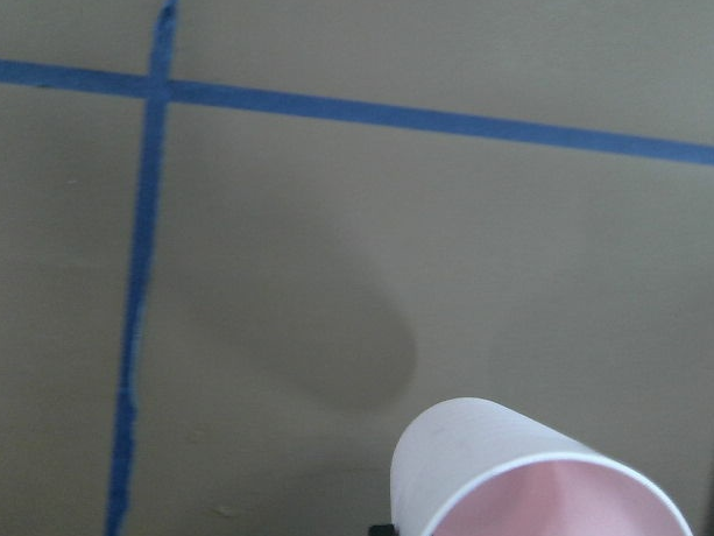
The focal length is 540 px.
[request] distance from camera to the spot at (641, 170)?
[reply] The spot at (641, 170) appears at a camera distance of 27.2 cm.
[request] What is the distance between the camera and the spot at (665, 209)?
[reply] The spot at (665, 209) sits 27.5 cm from the camera.
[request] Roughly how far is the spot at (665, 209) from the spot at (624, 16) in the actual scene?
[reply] The spot at (665, 209) and the spot at (624, 16) sit about 9.8 cm from each other.
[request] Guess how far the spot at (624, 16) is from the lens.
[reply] Seen from the camera, the spot at (624, 16) lies at a depth of 26.6 cm.
